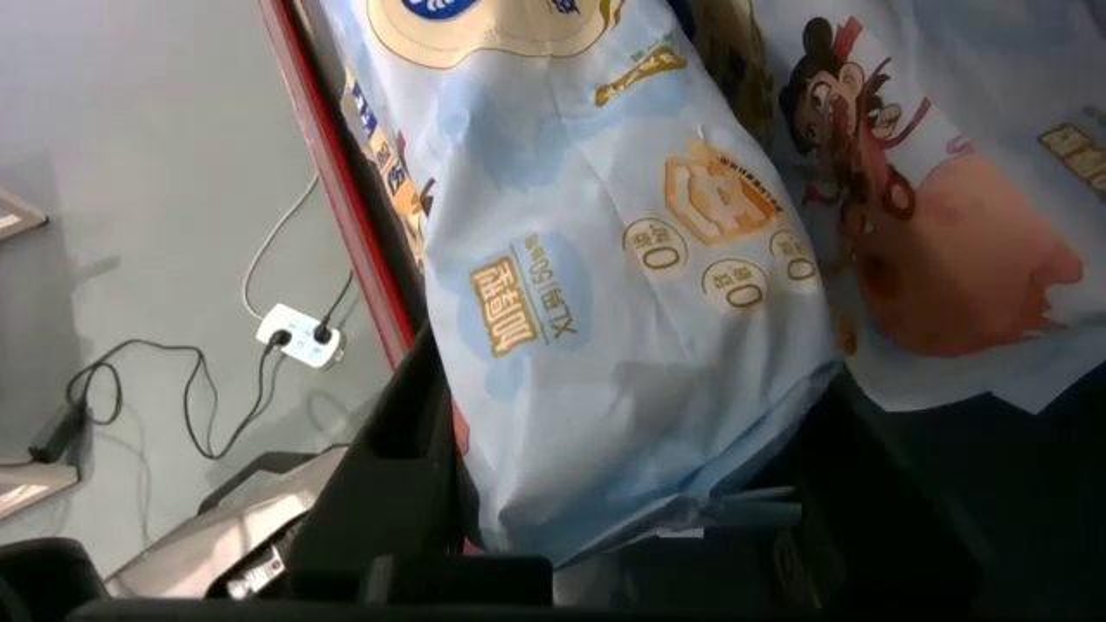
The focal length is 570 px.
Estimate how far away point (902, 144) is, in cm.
12.1
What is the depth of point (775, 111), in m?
0.154
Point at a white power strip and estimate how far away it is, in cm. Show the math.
Position in the image: (313, 353)
Edge pixels: (292, 357), (311, 318)
Apparent size = sqrt((311 - 292)**2 + (357 - 318)**2) = 43 px
Real size ~ 9.2 cm
Depth = focal length * real size / apparent size = 570 * 9.2 / 43 = 122.0 cm
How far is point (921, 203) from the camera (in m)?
0.121
